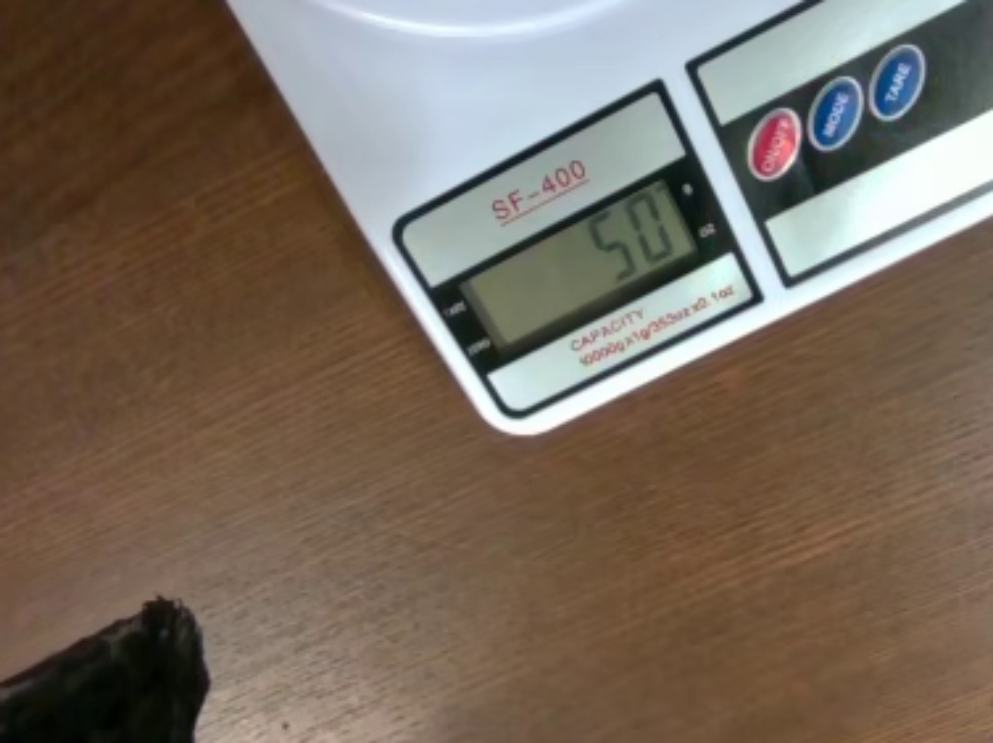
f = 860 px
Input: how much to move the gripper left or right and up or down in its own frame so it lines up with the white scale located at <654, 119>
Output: Right 0.8 centimetres; up 3.8 centimetres.
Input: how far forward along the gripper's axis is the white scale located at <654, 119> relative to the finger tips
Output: About 11.8 centimetres.
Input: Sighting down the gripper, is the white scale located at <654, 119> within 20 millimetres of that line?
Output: No.
